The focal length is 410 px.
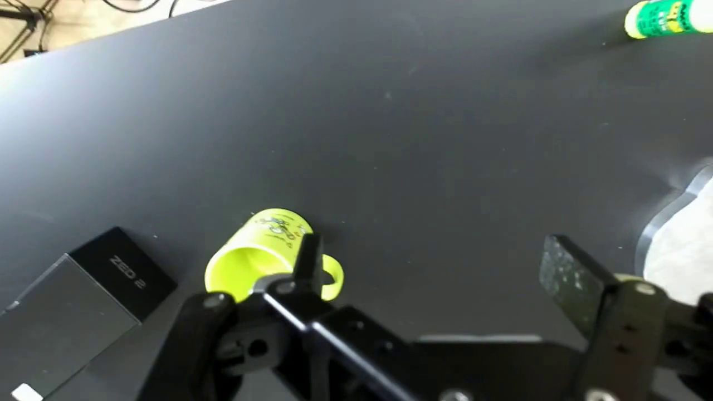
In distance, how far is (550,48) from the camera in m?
0.379

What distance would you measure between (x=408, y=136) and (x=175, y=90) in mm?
242

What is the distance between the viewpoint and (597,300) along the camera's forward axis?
125 mm

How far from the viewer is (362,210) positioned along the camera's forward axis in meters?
0.443

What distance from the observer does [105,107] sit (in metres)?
0.429

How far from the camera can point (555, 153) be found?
40.9 centimetres

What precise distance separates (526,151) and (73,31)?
132.7 cm

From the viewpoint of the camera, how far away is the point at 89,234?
1.566 feet

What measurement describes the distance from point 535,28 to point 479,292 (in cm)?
27.8

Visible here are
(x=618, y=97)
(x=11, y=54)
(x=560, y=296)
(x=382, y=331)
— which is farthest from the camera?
(x=11, y=54)

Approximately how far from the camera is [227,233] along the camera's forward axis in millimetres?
463

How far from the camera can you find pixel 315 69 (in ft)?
1.315

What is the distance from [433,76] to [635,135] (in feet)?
0.672

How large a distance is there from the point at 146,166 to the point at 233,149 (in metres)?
0.102

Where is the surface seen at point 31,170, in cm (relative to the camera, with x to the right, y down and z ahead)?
(-36.7, -3.6, 45.8)

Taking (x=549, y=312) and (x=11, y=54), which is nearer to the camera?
(x=549, y=312)

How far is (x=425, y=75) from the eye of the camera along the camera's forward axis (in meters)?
0.395

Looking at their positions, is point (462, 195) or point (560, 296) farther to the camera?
point (462, 195)

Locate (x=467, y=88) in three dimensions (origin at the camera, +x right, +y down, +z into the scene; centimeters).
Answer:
(10.4, -11.1, 39.5)

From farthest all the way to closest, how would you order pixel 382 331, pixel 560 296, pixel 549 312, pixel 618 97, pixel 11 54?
pixel 11 54 > pixel 549 312 > pixel 618 97 > pixel 560 296 > pixel 382 331

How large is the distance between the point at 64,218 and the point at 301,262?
470 mm

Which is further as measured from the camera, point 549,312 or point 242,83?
point 549,312

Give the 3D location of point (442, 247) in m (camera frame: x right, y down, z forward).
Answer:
(0.092, 0.050, 0.450)
